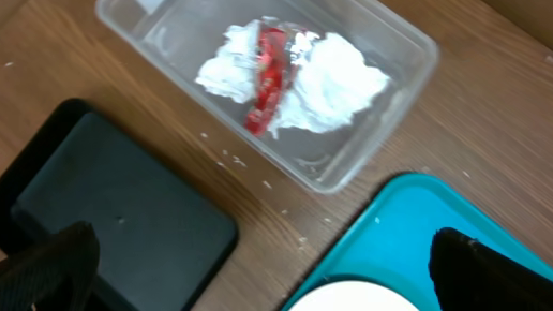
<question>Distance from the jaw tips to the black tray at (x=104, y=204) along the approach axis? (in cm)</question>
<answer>26.8 cm</answer>
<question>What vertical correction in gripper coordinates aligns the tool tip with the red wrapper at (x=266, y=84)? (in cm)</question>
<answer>down 6.6 cm</answer>
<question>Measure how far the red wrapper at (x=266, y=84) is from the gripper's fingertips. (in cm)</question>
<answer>30.8 cm</answer>
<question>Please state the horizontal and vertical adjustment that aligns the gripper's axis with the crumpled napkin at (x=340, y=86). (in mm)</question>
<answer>right 88 mm, then down 76 mm</answer>
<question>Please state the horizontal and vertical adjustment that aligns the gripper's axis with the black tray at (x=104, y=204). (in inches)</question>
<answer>left 7.9 in, then down 8.3 in</answer>
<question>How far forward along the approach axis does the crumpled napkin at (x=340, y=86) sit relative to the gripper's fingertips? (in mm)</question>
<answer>321 mm</answer>
